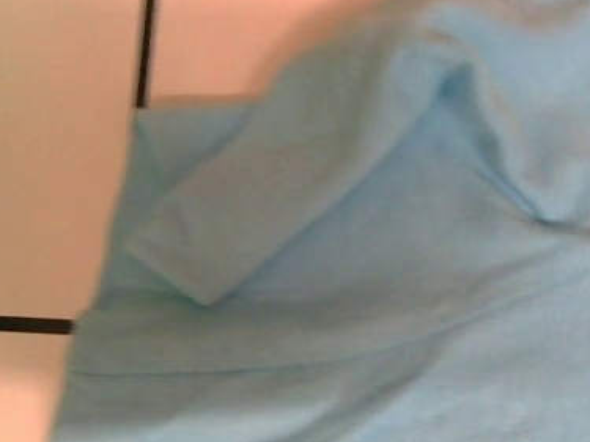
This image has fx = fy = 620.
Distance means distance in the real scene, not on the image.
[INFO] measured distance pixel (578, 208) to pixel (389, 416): 7 centimetres
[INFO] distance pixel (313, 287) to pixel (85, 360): 6 centimetres
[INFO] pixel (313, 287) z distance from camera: 16 centimetres
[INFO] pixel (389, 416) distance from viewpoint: 15 centimetres
